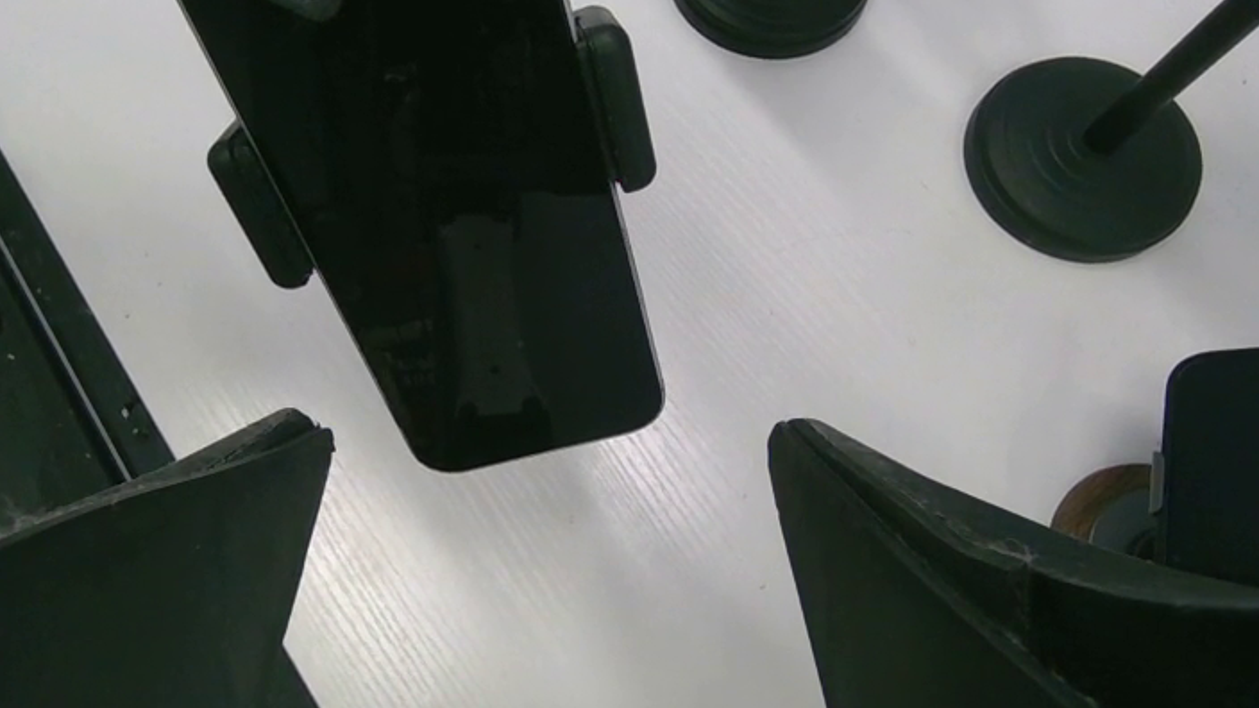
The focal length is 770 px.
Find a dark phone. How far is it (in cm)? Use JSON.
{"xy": [415, 102], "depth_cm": 15.3}
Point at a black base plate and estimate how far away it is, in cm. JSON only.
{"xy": [1084, 202], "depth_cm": 37.6}
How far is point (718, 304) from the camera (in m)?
0.38
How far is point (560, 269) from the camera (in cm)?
17.9
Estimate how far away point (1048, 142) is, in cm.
38.4
